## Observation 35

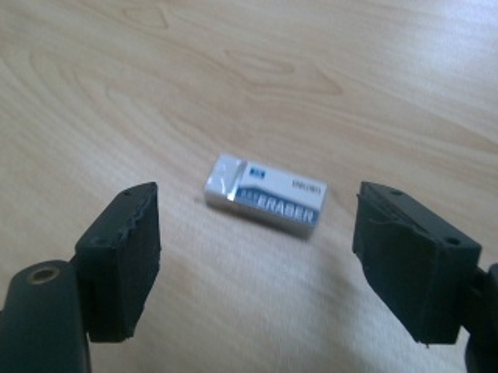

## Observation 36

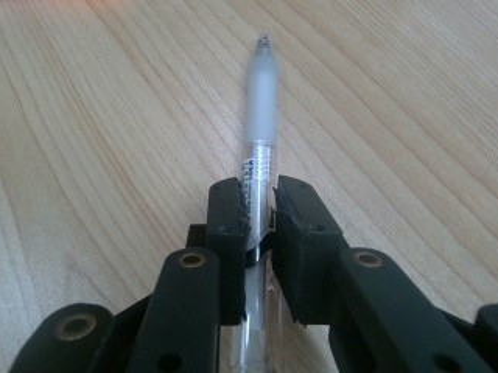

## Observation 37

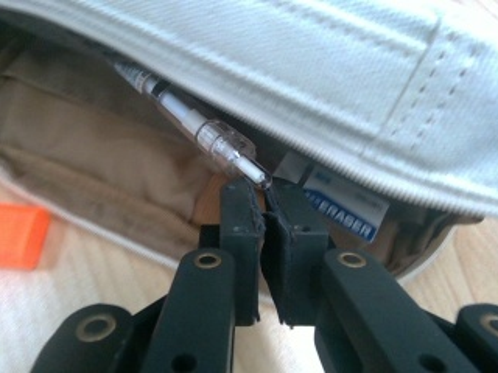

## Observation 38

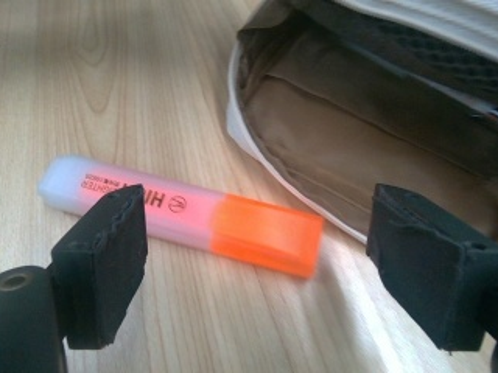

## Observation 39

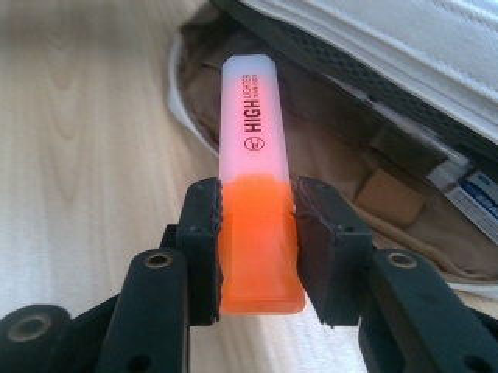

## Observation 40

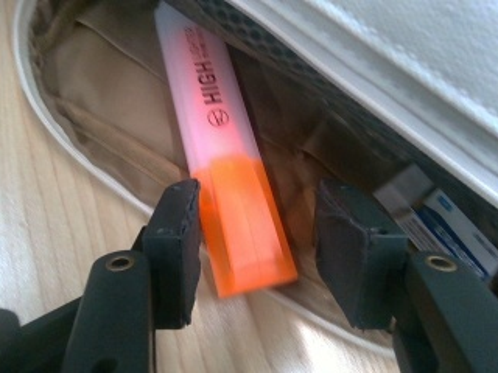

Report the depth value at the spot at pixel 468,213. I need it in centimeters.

12.5

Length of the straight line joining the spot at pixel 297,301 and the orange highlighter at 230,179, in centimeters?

5.4

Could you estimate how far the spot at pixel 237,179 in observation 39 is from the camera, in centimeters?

9.4

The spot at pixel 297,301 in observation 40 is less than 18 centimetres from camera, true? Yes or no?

Yes.

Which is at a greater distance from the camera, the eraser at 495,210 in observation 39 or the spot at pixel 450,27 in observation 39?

eraser at 495,210 in observation 39

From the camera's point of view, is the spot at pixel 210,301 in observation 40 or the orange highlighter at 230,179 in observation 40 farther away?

spot at pixel 210,301 in observation 40

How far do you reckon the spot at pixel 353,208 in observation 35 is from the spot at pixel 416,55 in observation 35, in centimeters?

9.0

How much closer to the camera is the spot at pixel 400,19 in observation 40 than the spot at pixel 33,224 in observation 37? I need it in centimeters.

5.8

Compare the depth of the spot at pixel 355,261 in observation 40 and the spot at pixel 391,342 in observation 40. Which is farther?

spot at pixel 391,342 in observation 40

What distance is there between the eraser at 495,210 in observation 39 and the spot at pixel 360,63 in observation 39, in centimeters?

9.1

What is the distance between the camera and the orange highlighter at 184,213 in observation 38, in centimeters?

13.2

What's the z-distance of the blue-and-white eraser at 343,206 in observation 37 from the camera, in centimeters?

12.7

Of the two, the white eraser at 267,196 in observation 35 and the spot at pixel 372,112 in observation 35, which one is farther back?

spot at pixel 372,112 in observation 35

